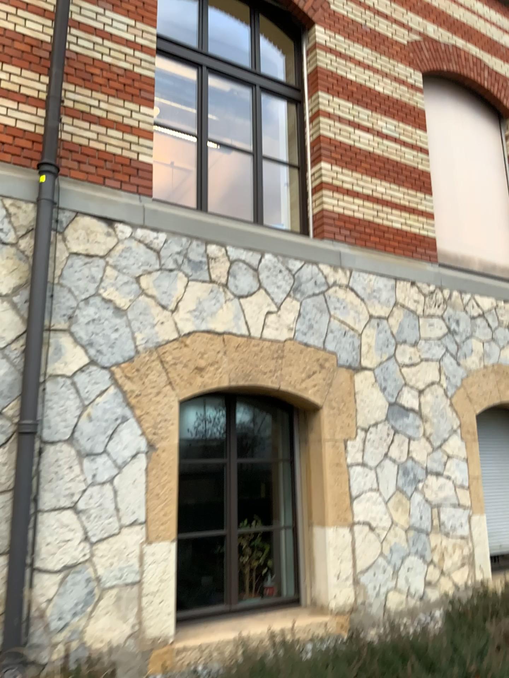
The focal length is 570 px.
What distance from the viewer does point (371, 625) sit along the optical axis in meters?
3.14

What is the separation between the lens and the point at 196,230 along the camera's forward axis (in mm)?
4555

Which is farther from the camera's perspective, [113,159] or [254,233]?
[254,233]

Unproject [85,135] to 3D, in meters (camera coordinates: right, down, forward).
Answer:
(-1.27, -1.49, 4.29)

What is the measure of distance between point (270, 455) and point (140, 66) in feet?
11.4

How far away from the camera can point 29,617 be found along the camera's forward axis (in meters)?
3.34

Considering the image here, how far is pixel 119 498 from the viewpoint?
12.4ft

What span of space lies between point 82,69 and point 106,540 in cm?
349

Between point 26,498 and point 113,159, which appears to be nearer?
point 26,498

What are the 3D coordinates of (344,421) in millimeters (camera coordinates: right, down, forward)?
(784, 769, 4879)

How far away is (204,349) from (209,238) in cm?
93

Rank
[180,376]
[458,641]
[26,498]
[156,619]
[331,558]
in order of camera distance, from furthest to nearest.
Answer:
[331,558], [180,376], [156,619], [26,498], [458,641]

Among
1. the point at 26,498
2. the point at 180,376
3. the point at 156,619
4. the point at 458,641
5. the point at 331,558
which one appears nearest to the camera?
the point at 458,641

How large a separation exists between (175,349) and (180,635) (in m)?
2.04

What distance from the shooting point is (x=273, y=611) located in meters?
4.53

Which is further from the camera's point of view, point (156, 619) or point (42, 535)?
point (156, 619)

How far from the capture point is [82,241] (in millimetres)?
4039

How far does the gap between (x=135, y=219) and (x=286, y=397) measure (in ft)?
6.15

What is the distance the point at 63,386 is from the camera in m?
3.73

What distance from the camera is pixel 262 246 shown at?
4848 millimetres

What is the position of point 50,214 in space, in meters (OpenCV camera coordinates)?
(-1.42, -0.82, 3.96)

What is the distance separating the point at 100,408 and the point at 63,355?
1.42ft

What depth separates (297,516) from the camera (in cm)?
485
